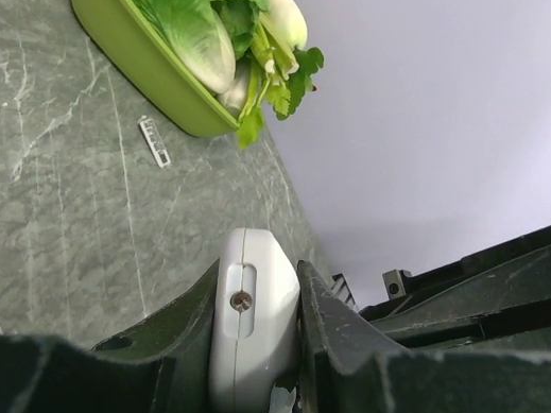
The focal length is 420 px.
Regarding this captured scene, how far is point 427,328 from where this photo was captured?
0.507 ft

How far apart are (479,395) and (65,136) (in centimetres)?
41.9

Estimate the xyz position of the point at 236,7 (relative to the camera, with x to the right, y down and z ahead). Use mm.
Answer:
(-45, -230, 487)

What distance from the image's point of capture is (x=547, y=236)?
174 mm

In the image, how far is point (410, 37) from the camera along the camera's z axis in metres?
0.725

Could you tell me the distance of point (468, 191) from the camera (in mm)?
740

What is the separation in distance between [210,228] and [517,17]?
1.941ft

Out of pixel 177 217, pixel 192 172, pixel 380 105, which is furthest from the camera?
pixel 380 105

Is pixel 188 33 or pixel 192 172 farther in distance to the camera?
pixel 192 172

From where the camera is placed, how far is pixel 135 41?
0.439 meters

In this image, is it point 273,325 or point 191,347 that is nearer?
point 191,347

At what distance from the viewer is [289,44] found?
57.6 centimetres

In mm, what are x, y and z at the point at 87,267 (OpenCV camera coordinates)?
(-160, 52, 354)

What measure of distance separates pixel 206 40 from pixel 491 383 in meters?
0.475

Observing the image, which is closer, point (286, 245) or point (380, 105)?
point (286, 245)

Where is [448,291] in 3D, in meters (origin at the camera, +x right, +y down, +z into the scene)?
(0.069, 0.034, 0.163)

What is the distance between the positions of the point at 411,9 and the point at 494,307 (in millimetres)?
691

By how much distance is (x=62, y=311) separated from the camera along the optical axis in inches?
12.60

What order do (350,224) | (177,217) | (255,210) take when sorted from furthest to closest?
(350,224) → (255,210) → (177,217)

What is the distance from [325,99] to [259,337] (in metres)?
0.748

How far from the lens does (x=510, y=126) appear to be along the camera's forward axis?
69.6 centimetres

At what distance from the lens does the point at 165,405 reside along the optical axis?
0.060 m

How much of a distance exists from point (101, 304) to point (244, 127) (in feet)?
0.893
